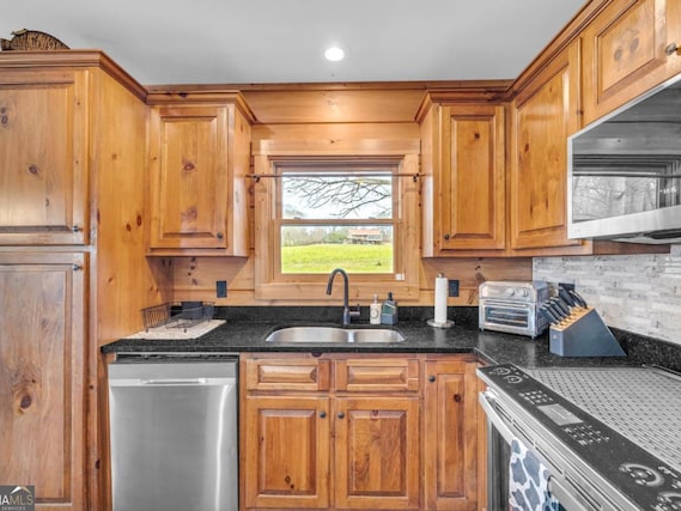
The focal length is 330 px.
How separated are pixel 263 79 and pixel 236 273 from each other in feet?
4.33

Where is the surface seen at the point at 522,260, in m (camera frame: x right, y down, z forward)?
(1.23, 0.03, 2.24)

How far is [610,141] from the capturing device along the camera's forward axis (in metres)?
1.01

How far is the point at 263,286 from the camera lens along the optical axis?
2267 millimetres

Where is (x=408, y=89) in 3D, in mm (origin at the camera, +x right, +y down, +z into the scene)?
(464, -1132, 2259)

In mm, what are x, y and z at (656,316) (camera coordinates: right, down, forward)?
(1284, 248, 1347)

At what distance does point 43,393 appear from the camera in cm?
157

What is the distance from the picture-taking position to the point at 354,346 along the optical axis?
1.64m

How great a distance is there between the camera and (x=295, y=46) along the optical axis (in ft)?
6.14

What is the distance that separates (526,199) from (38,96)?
8.09ft

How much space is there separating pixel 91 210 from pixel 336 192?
4.61 feet

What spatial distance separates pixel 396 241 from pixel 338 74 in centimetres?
116

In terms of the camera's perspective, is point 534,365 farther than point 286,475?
No

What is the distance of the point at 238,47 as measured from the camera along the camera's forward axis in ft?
6.19

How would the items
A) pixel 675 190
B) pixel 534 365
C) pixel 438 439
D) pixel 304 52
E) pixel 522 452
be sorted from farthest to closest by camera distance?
pixel 304 52
pixel 438 439
pixel 534 365
pixel 522 452
pixel 675 190

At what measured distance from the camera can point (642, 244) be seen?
1.31m

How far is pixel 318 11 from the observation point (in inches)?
63.5

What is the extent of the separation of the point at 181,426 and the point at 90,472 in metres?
0.47

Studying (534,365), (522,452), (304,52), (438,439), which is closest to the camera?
(522,452)

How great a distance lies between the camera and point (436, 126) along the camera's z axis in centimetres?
194

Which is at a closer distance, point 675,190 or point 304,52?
point 675,190

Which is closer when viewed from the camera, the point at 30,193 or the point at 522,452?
the point at 522,452

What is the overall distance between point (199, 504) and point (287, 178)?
1.91m
